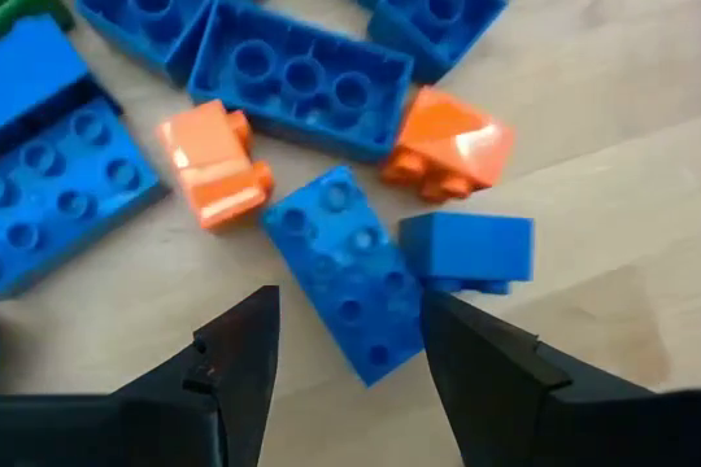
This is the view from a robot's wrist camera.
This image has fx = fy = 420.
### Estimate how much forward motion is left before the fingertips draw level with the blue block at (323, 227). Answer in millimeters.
~27 mm

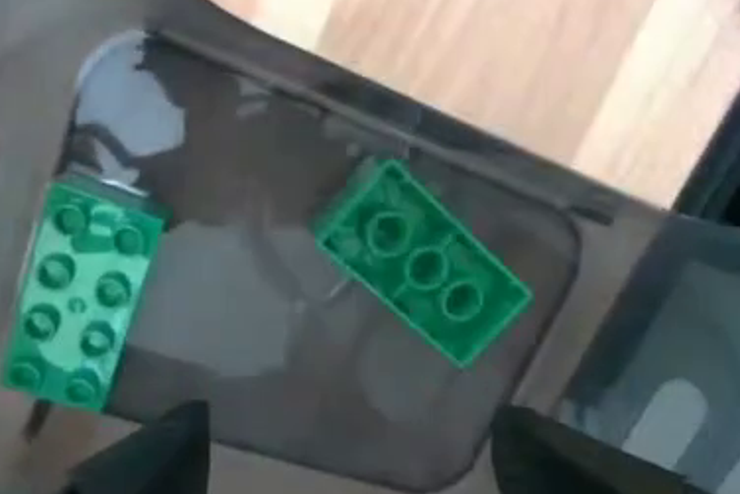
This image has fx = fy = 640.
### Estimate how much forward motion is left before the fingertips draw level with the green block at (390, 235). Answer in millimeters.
~93 mm

